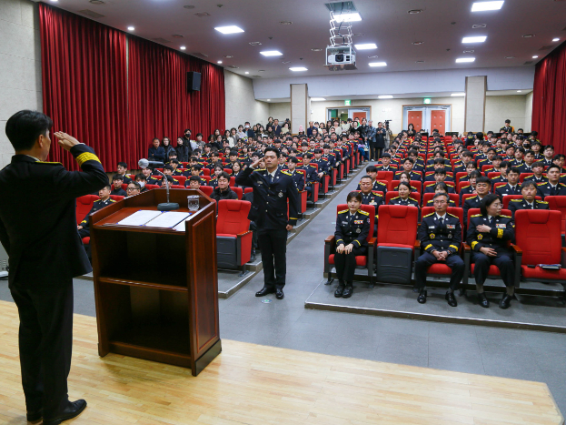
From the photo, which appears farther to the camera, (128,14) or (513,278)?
(128,14)

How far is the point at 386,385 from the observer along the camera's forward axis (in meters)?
2.35

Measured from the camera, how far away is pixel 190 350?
2413 millimetres

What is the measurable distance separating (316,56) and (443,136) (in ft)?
19.4

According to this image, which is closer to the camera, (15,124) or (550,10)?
(15,124)

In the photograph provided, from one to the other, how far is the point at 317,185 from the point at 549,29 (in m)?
6.59

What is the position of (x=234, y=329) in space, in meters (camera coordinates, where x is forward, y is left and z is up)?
(3.44, 0.39, -0.93)

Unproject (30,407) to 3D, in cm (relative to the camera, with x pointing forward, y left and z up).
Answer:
(197, 117, -90)

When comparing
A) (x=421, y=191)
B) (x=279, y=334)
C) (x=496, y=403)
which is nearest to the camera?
(x=496, y=403)

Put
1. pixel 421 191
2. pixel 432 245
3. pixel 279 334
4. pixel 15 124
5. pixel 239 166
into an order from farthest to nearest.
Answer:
1. pixel 239 166
2. pixel 421 191
3. pixel 432 245
4. pixel 279 334
5. pixel 15 124

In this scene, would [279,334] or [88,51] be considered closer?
[279,334]

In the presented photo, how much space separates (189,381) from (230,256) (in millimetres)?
2399

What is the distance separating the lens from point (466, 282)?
4062mm

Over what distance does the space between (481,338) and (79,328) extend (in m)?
2.95

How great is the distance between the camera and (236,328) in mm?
3456

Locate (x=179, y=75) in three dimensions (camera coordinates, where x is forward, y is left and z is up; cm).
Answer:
(1180, 285, 376)

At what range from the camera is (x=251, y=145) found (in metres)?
11.9

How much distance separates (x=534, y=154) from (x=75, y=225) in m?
9.34

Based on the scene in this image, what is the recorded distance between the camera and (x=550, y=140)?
39.9ft

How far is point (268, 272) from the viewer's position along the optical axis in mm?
4169

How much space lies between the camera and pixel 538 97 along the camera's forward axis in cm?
1419

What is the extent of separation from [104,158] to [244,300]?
620 cm

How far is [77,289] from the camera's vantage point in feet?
14.3
